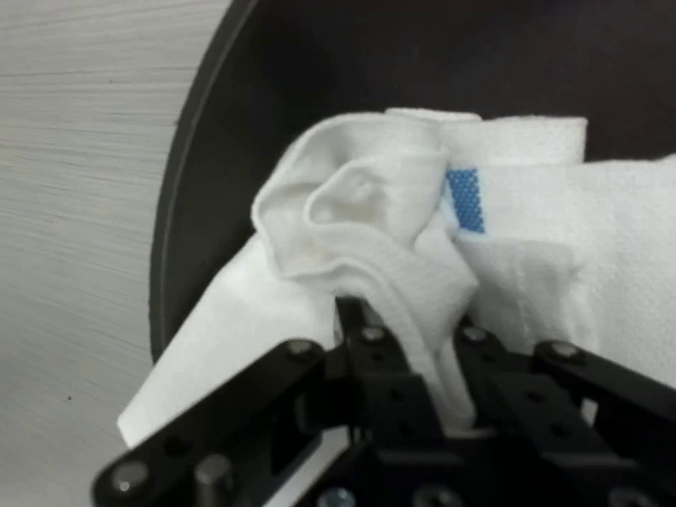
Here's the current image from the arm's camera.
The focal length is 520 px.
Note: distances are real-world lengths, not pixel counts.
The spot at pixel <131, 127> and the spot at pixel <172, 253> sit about 112 mm from each other.
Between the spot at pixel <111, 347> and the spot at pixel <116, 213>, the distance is 83 mm.
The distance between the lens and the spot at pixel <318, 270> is 148 mm.
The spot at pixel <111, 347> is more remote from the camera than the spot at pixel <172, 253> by 128 mm.
